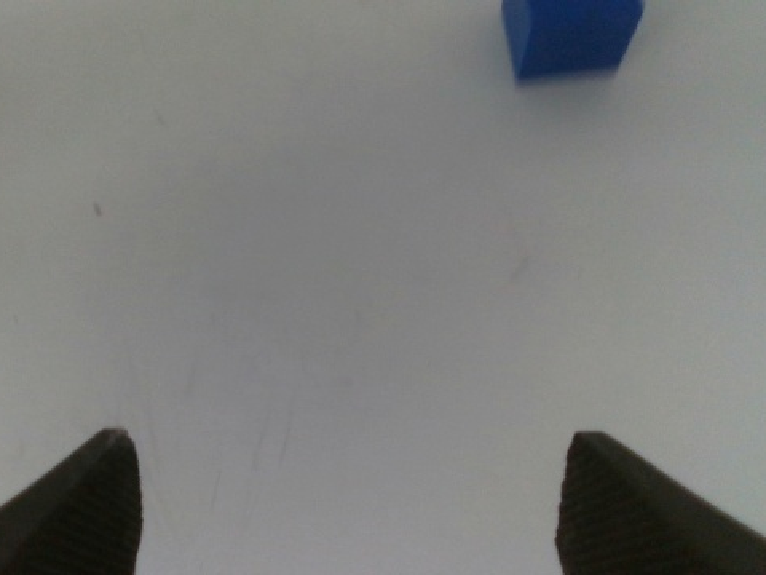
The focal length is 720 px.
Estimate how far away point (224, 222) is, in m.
0.366
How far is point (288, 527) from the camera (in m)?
0.322
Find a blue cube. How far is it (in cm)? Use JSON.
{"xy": [572, 37], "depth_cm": 34.0}
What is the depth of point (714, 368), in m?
0.320
